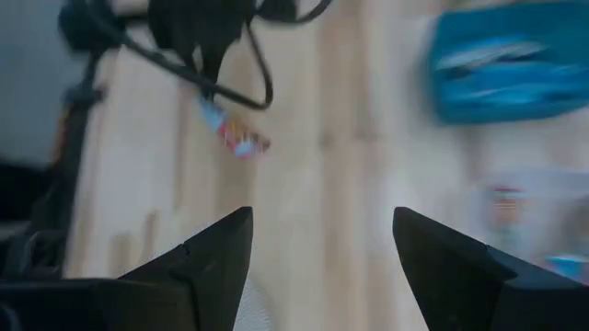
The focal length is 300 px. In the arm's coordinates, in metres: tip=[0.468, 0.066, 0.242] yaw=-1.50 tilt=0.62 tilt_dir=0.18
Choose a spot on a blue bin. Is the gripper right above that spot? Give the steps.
Blue bin: pixel (553, 22)
Where the gripper would land: (320, 236)
Offset right in the picture: about 0.288 m
Offset up in the picture: about 0.255 m
Picture right, in the arm's axes = (cos(yaw), sin(yaw)) = (cos(-1.50), sin(-1.50)) = (0.071, -0.997)
Picture up, in the arm's axes = (-sin(yaw), cos(yaw)) = (0.997, 0.071)
Move = offset right * picture right + offset up * picture up = 0.288 * (0.071, -0.997) + 0.255 * (0.997, 0.071) = (0.275, -0.269) m
New position = tip + move = (0.468, 0.066) + (0.275, -0.269) = (0.743, -0.203) m
Distance to move = sqrt(0.275^2 + (-0.269)^2) = 0.385 m
Lined up (within 0.02 m)? 0.385 >= 0.02, so no
